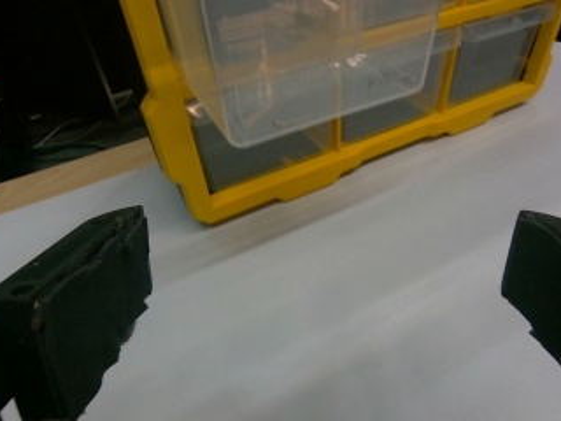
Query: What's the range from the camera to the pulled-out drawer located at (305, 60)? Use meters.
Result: Approx. 0.179 m
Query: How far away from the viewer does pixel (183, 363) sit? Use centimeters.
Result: Approx. 22.7 cm
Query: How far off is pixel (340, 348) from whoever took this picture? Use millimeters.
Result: Approx. 225 mm
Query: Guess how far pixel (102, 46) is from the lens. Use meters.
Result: Approx. 1.432 m
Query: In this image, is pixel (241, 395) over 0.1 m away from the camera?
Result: Yes
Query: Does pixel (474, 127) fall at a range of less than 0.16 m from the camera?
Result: No
